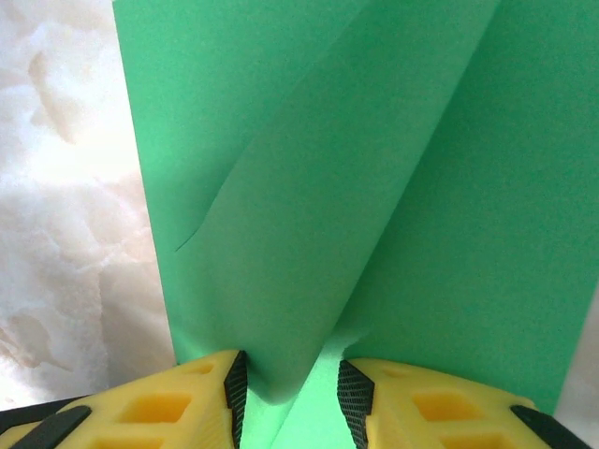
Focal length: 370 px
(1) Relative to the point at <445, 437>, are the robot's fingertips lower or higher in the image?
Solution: higher
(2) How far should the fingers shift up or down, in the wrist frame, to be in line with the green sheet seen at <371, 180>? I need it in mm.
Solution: up: 50
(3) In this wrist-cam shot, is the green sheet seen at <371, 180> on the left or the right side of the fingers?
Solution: right
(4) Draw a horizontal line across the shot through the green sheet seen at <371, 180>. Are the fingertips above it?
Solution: no
